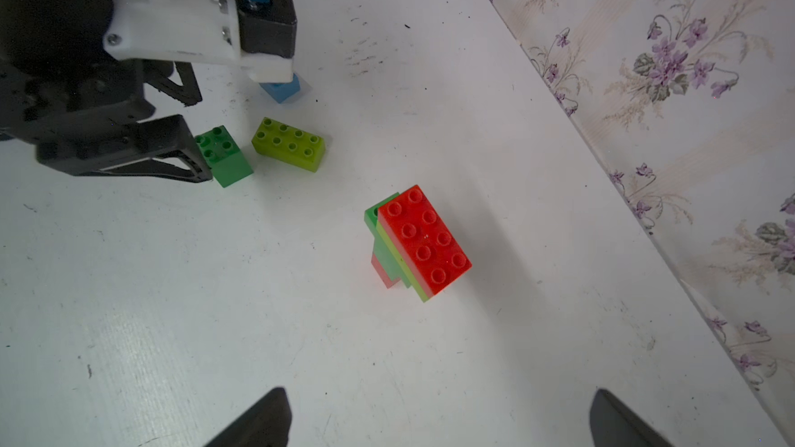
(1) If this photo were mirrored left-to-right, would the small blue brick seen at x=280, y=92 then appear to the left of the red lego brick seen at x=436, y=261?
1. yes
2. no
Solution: 2
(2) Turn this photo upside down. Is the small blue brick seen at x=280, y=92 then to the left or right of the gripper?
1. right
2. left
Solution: 1
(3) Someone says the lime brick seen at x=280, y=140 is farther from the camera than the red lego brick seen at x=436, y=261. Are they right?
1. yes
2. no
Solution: 1
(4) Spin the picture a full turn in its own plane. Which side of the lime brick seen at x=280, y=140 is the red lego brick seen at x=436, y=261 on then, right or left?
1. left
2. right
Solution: 2
